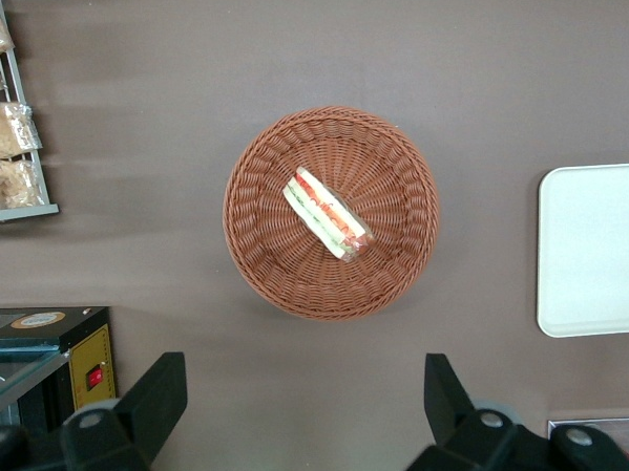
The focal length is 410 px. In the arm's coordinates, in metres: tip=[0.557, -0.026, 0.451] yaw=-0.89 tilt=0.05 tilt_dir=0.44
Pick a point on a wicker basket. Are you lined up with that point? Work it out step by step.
Wicker basket: at (264, 276)
Spot straight below the gripper: (324, 238)
Error right in the image: about -0.088 m
Error up in the image: about -0.065 m
Image right, in the arm's axes = (cos(yaw), sin(yaw)) = (cos(-0.89), sin(-0.89)) = (0.629, -0.777)
Image up, in the arm's axes = (-sin(yaw), cos(yaw)) = (0.777, 0.629)
Move = error right * image right + error up * image up = -0.088 * (0.629, -0.777) + (-0.065) * (0.777, 0.629) = (-0.106, 0.027) m
Goal = tip + move = (0.557, -0.026) + (-0.106, 0.027) = (0.451, 0.001) m
Distance to move = sqrt((-0.106)^2 + 0.027^2) = 0.109 m
Lined up (within 0.02 m)? 0.109 >= 0.02, so no
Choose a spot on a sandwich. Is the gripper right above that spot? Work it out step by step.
Sandwich: at (328, 216)
Spot straight below the gripper: (324, 238)
Error right in the image: about 0.004 m
Error up in the image: about 0.026 m
Image right, in the arm's axes = (cos(yaw), sin(yaw)) = (cos(-0.89), sin(-0.89)) = (0.629, -0.777)
Image up, in the arm's axes = (-sin(yaw), cos(yaw)) = (0.777, 0.629)
Move = error right * image right + error up * image up = 0.004 * (0.629, -0.777) + 0.026 * (0.777, 0.629) = (0.023, 0.013) m
Goal = tip + move = (0.557, -0.026) + (0.023, 0.013) = (0.580, -0.013) m
Distance to move = sqrt(0.023^2 + 0.013^2) = 0.026 m
Lined up (within 0.02 m)? 0.026 >= 0.02, so no
